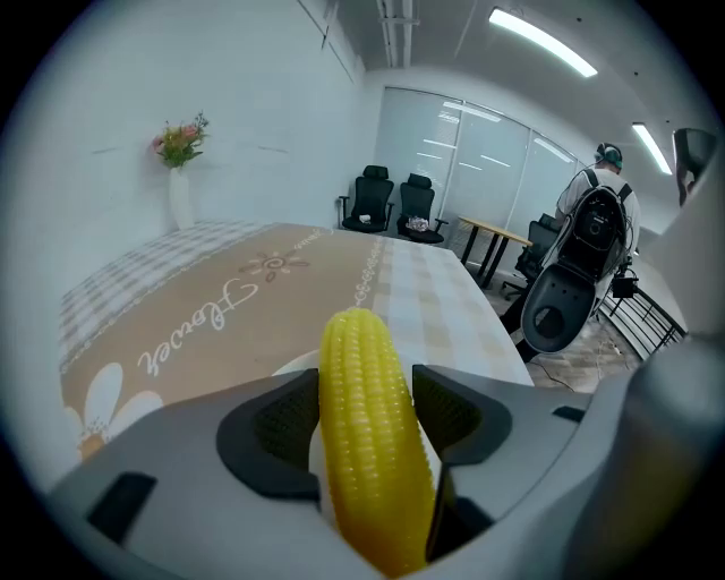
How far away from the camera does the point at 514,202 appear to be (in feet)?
5.955

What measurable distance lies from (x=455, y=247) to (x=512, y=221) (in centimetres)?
96.3

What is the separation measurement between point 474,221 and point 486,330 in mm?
2011

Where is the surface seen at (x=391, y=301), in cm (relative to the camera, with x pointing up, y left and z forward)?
(-1.8, -3.5, 22.1)

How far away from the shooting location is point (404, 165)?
1.934 metres

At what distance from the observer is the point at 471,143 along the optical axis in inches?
62.26

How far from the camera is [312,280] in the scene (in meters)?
0.242

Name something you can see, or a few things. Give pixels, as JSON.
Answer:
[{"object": "rounded corn cob", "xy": [370, 443]}, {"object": "plate", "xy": [293, 366]}]

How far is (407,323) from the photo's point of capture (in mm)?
189

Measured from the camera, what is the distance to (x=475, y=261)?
2.356 metres

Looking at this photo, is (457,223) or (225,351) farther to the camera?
(457,223)

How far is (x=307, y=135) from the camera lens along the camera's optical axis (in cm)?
92.9

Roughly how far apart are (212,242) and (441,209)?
8.219 ft

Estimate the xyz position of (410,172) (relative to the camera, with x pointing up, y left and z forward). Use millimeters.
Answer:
(1521, -611, 1971)

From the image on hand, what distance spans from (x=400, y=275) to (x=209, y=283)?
0.300 meters

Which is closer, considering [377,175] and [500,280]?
[377,175]

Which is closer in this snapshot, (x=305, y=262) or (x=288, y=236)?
(x=305, y=262)

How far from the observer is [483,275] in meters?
2.146
